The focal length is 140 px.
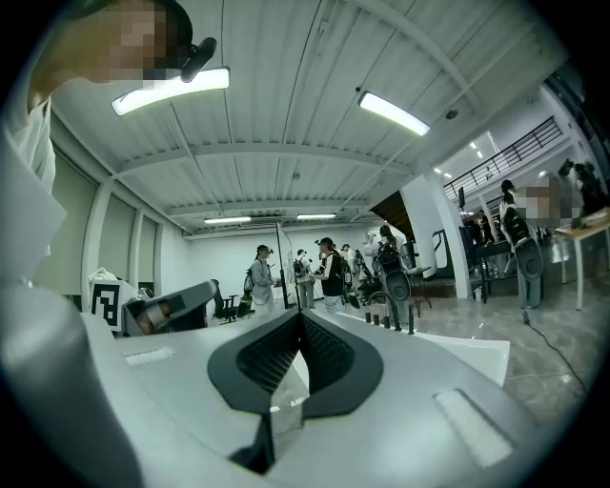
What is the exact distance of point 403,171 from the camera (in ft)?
8.002

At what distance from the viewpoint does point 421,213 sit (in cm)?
282.2

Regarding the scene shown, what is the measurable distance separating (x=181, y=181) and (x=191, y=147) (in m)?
0.933

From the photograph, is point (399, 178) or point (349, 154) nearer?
point (349, 154)

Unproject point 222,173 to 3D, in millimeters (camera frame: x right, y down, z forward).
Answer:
(-1395, -1139, 2151)

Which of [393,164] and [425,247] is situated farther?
[425,247]

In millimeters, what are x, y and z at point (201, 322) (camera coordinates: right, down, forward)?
(-157, 126, 176)

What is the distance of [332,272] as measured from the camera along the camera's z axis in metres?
1.908

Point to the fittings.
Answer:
(396, 320)

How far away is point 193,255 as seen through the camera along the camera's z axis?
12.557ft

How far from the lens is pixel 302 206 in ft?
11.583

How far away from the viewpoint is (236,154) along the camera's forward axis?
164.6 cm

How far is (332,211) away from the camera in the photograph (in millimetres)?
4233

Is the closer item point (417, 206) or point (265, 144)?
point (265, 144)

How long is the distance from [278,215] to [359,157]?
2655 millimetres

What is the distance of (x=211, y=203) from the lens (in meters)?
2.953

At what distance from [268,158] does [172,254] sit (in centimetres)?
352.3

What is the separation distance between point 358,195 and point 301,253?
2.242m
